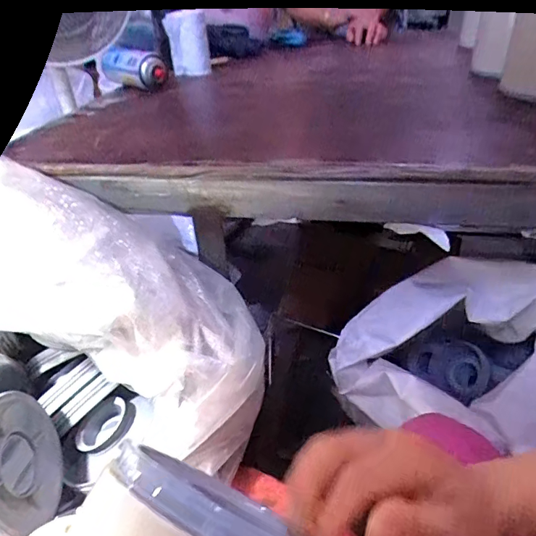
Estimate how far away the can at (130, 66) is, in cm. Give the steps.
Edge pixels: (100, 64), (168, 74)
Real size ≈ 13.2 cm
Size in pixels = √((168 - 100)² + (74 - 64)²) = 69 px
Focal length ≈ 450 px
Distance = focal length × real size / size in pixels = 450 × 13.2 / 69 = 86.1 cm
